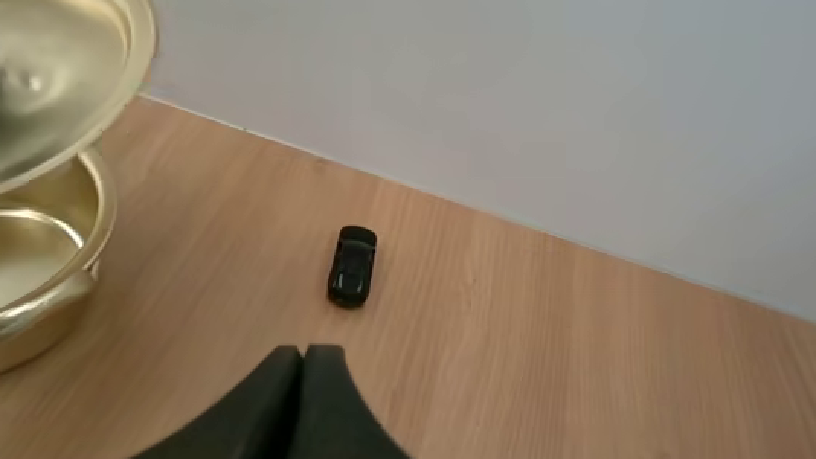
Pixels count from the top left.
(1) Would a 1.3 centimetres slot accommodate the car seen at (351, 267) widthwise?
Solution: No.
